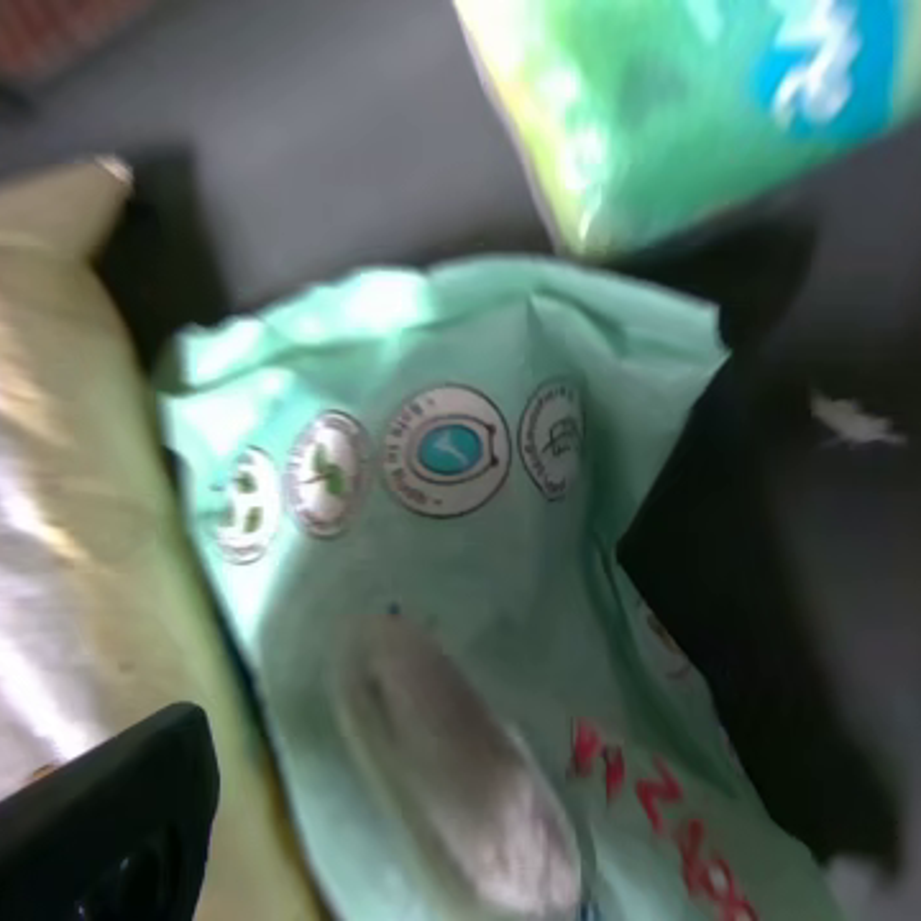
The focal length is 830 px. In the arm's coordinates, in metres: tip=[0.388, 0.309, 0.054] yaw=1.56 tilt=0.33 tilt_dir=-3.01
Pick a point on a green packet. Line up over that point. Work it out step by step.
Green packet: pixel (425, 420)
Where the gripper would land: (563, 755)
Offset right in the image ≈ -0.015 m
Offset up in the image ≈ 0.039 m
Image right, in the arm's axes = (cos(yaw), sin(yaw)) = (cos(1.56), sin(1.56)) = (0.011, 1.000)
Image up, in the arm's axes = (-sin(yaw), cos(yaw)) = (-1.000, 0.011)
Move = offset right × image right + offset up × image up = -0.015 × (0.011, 1.000) + 0.039 × (-1.000, 0.011) = (-0.039, -0.015) m
Goal = tip + move = (0.388, 0.309) + (-0.039, -0.015) = (0.349, 0.294) m
Length of the move = √((-0.039)² + (-0.015)²) = 0.042 m
Lined up to begin with (within 0.02 m)? 0.042 ≥ 0.02, so no
